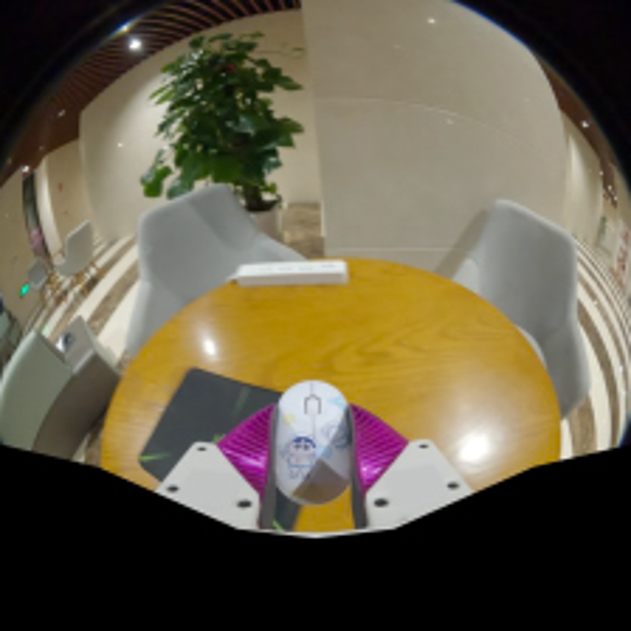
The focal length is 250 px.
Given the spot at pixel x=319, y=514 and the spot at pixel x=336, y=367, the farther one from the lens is the spot at pixel x=336, y=367.
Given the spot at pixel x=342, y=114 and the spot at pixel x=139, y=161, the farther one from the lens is the spot at pixel x=139, y=161.
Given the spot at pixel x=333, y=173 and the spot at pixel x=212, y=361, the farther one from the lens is the spot at pixel x=333, y=173.
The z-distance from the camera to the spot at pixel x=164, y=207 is 33.7 in.
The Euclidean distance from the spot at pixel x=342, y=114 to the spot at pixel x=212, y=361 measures 33.0 in.
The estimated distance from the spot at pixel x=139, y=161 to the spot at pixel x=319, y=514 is 187.3 in.
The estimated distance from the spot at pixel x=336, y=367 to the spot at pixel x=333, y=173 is 28.3 in.
